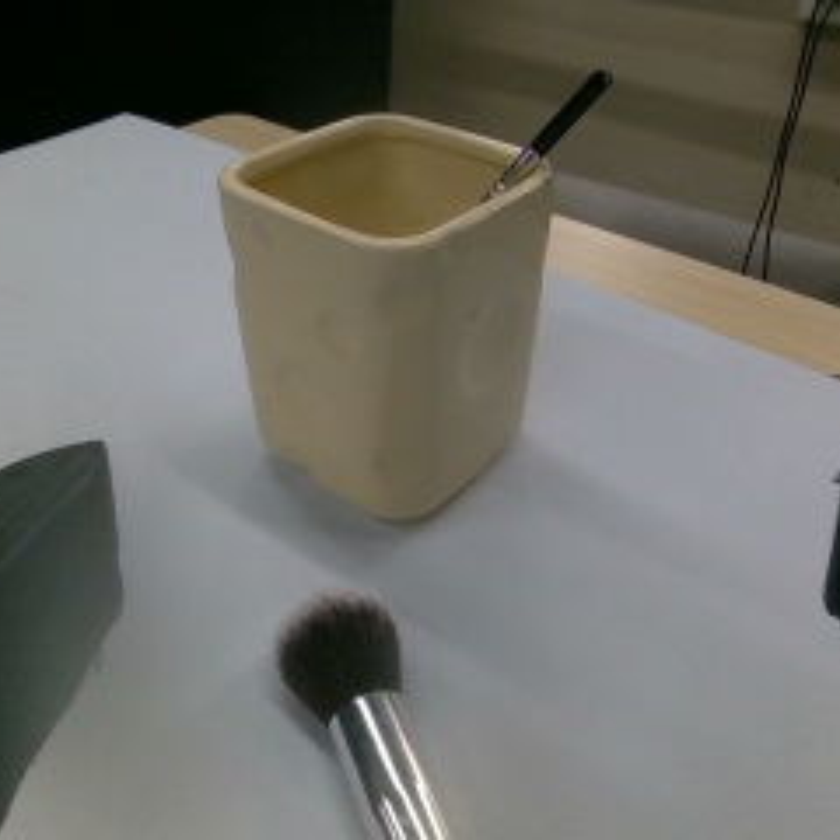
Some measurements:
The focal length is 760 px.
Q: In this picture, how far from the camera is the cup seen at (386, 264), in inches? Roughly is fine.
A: The distance between the lens and the cup seen at (386, 264) is 8in.
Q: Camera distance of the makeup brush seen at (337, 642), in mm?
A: The makeup brush seen at (337, 642) lies at roughly 201mm from the camera.
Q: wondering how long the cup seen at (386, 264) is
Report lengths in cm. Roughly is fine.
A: A ruler laid along the cup seen at (386, 264) would read about 14cm.
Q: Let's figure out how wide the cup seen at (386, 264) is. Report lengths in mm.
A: Edge to edge, the cup seen at (386, 264) spans 97mm.
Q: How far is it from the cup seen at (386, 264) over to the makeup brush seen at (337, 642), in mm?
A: As the crow flies, the cup seen at (386, 264) to the makeup brush seen at (337, 642) is 99mm.
